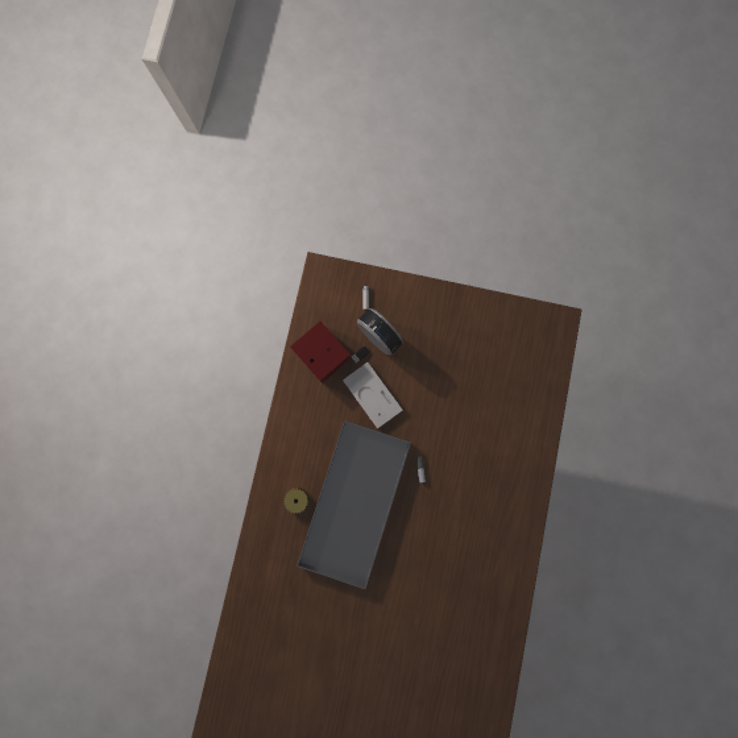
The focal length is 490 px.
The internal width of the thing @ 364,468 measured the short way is 12 centimetres.
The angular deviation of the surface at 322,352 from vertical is 89°.
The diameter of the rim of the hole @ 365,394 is 3 centimetres.
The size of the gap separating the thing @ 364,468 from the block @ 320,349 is 8 centimetres.
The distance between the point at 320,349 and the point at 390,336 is 13 centimetres.
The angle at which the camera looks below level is 83°.
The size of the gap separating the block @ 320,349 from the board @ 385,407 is 2 centimetres.
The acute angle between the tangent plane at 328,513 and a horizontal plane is 0°.
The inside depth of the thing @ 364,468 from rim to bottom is 2 centimetres.
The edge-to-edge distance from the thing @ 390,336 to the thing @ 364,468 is 13 centimetres.
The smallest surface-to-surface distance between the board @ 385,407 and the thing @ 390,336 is 3 centimetres.
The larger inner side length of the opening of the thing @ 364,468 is 25 centimetres.
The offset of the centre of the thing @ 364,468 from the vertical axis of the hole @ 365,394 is 19 centimetres.
